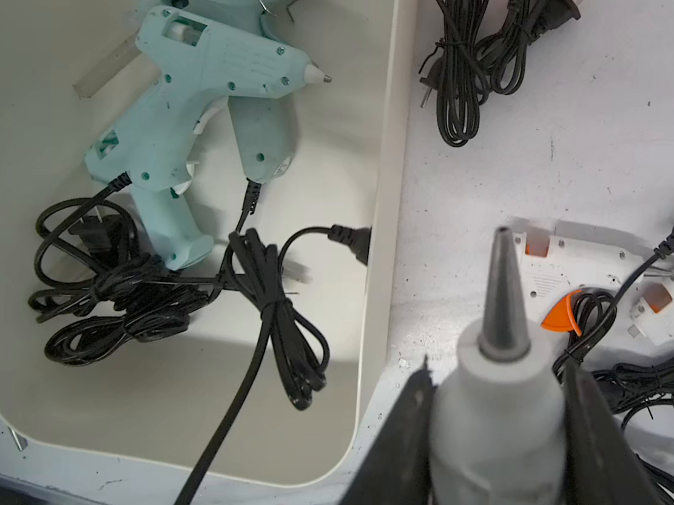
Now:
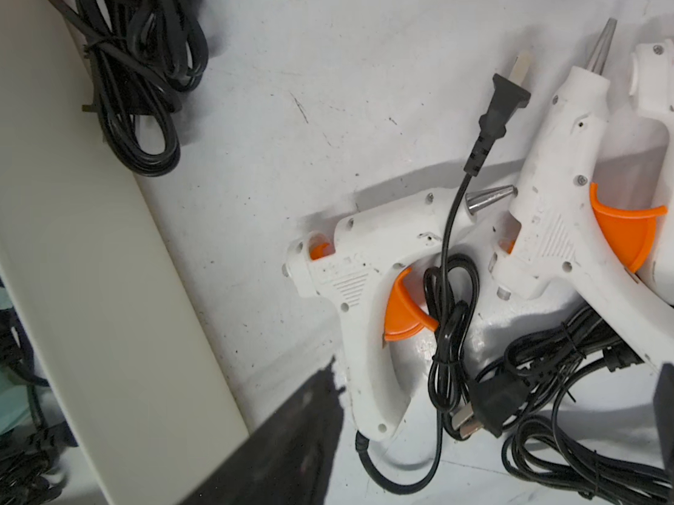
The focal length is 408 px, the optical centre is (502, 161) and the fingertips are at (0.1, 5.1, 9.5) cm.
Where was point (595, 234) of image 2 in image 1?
out of view
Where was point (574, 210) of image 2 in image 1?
out of view
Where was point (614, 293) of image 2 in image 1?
out of view
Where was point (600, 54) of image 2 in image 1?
out of view
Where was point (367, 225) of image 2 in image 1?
[575, 251]
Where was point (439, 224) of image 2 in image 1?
[624, 274]
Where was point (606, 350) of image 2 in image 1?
out of view
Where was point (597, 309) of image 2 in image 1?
out of view
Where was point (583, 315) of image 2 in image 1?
[671, 368]
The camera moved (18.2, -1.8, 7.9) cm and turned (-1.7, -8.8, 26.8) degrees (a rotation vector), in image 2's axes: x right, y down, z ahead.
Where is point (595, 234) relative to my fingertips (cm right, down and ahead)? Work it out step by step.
Match in image 1: out of view, so can't triangulate
Estimated depth: about 17.9 cm
Right of the camera: about 4.1 cm
Down from the camera: about 3.0 cm
Offset = (right, down, depth) - fingertips = (4.1, 3.0, 17.9) - (0.1, 5.1, 9.5) = (4.0, -2.1, 8.4) cm
Between the fingers? no
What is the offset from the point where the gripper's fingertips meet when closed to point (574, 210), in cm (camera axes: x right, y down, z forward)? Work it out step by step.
Match in image 1: out of view, so can't triangulate
Estimated depth: about 18.0 cm
Right of the camera: about 3.2 cm
Down from the camera: about 2.0 cm
Offset = (right, down, depth) - fingertips = (3.2, 2.0, 18.0) - (0.1, 5.1, 9.5) = (3.1, -3.1, 8.5) cm
Between the fingers? no
